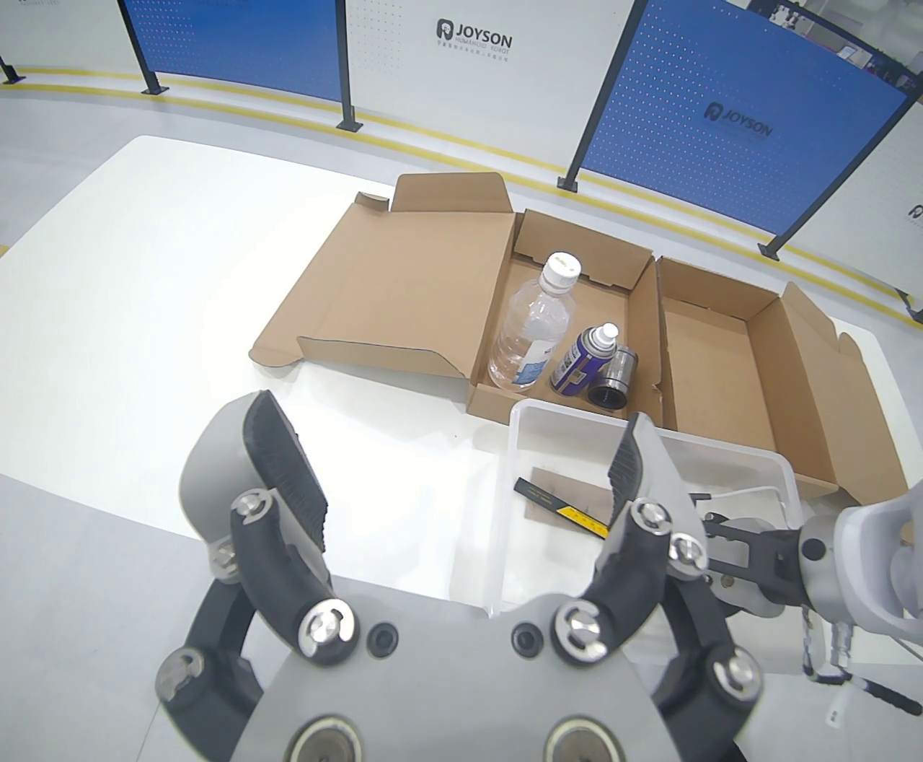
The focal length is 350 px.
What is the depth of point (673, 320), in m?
0.54
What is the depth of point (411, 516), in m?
0.36
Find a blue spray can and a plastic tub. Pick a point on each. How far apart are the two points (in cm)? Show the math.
Blue spray can: pixel (594, 348), depth ≈ 36.8 cm
Plastic tub: pixel (533, 556), depth ≈ 35.2 cm
Difference across the image ≈ 22.6 cm
Depth difference = 36.8 − 35.2 = 1.6 cm
Straight-line distance = √(difference across the image² + depth difference²) = √(22.6² + 1.6²) = 22.7 cm
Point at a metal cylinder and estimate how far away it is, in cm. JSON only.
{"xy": [607, 390], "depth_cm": 41.3}
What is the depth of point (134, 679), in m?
0.26
